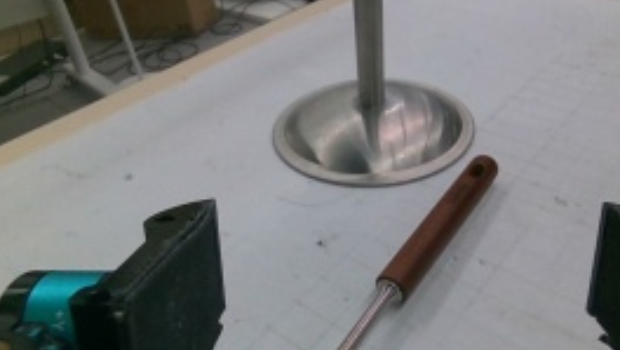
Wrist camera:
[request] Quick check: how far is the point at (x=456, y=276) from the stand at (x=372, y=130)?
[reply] They're about 14.2 cm apart.
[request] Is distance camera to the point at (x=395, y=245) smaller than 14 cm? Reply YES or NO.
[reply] NO
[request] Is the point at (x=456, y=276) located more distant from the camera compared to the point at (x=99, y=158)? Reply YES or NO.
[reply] NO
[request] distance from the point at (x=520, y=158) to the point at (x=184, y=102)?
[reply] Roughly 27.8 cm.
